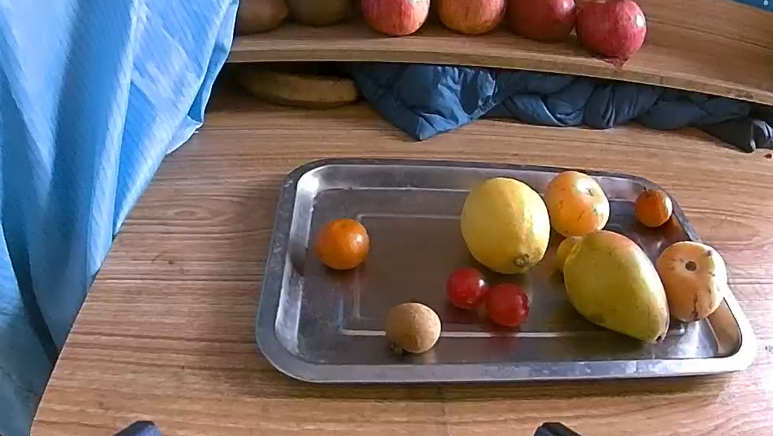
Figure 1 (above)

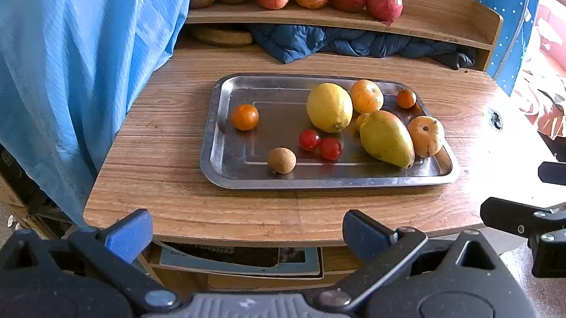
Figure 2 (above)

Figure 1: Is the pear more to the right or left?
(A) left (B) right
(B)
